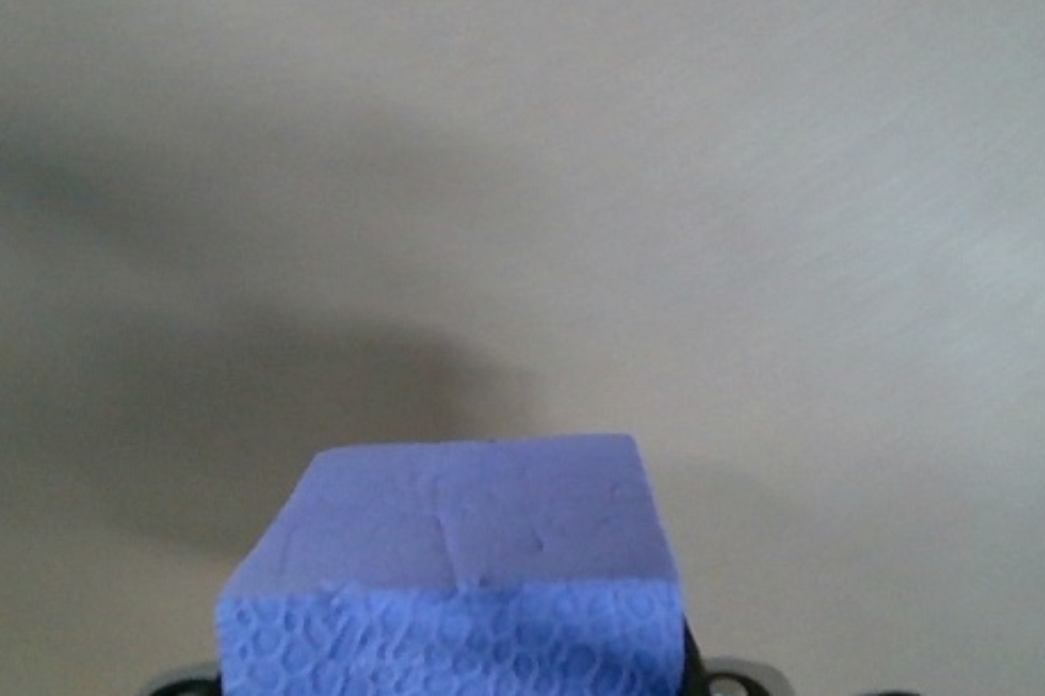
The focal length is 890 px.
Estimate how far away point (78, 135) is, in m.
0.224
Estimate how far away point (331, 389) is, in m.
0.228
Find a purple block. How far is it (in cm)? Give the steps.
Location: (452, 621)
Edge pixels: (220, 644), (681, 626)
Size in the image = √((681 − 220)² + (644 − 626)²) = 461 px
Actual size ≈ 5.6 cm
Depth = focal length × actual size ÷ size in the image = 890 × 5.6 ÷ 461 = 10.8 cm
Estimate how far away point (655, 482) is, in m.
0.228
